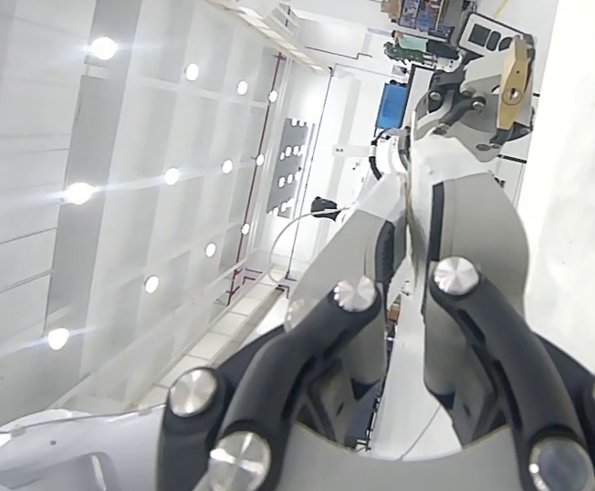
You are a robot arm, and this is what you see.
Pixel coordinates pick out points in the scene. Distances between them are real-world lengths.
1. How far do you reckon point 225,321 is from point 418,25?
4.86 metres.
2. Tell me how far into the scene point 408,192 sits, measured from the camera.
0.11 metres.
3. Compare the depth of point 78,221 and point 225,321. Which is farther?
Point 225,321.
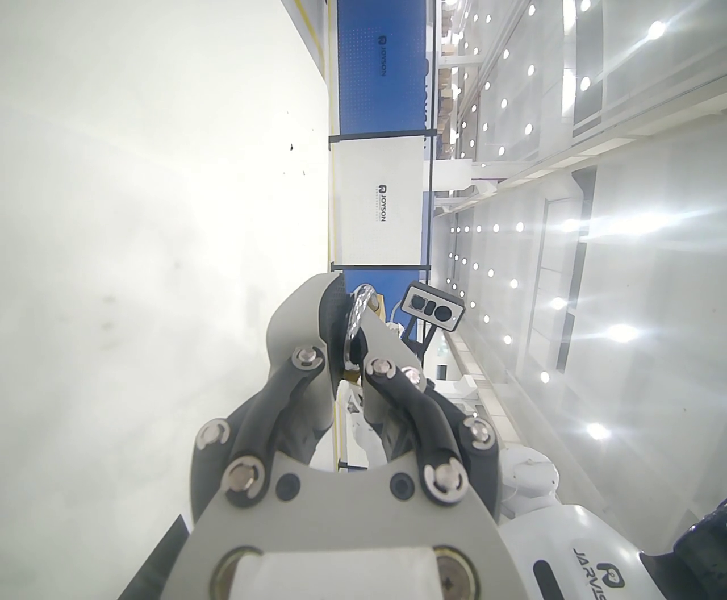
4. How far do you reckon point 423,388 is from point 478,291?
7.08 metres.
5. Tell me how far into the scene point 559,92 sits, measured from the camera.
3.79 metres.
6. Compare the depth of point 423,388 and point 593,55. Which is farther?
Point 593,55.
